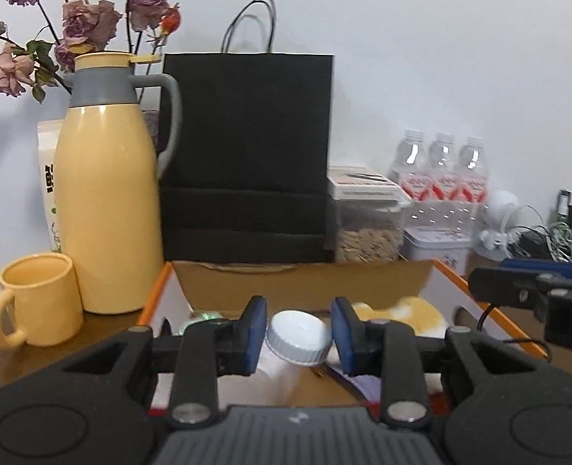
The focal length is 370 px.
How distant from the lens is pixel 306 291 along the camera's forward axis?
0.44 meters

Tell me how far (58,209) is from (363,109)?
51.1cm

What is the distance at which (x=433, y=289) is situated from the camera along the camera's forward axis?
435 mm

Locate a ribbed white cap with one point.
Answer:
[299, 337]

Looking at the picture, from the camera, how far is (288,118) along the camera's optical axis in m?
0.51

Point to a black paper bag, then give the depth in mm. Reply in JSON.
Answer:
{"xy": [249, 152], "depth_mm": 525}

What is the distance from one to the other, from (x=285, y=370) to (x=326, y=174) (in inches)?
12.87

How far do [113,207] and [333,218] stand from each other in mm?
327

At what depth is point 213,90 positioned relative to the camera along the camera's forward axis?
0.50m

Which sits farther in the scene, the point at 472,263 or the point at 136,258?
the point at 472,263

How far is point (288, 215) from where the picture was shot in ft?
1.80

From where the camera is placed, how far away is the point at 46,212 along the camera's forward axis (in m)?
0.47

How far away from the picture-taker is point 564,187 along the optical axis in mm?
672

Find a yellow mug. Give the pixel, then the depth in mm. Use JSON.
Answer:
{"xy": [39, 303], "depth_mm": 325}

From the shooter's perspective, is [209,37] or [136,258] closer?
[136,258]

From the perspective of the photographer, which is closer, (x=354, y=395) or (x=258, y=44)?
(x=354, y=395)

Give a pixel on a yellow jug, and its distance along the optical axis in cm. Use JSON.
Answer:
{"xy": [106, 201], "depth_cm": 38.6}

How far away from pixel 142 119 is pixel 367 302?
0.36 metres

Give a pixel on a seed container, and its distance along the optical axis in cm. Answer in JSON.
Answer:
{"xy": [368, 231], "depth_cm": 54.6}

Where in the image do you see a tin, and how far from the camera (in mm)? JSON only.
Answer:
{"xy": [437, 248], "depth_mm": 553}

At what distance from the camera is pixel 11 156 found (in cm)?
60.9

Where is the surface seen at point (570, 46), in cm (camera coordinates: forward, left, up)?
(56.4, -64.0, 41.3)

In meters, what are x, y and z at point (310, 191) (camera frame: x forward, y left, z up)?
(0.536, -0.036, 0.059)
